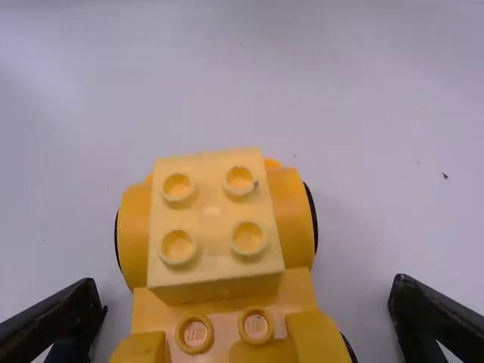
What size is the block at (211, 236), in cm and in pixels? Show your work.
Real size ≈ 4.0 cm
Opposite edges: (202, 152), (218, 298)
Size in the image = sqrt((218 - 202)^2 + (298 - 152)^2) = 147 px
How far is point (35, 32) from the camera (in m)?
0.198
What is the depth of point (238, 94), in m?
0.157
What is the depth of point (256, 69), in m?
0.168
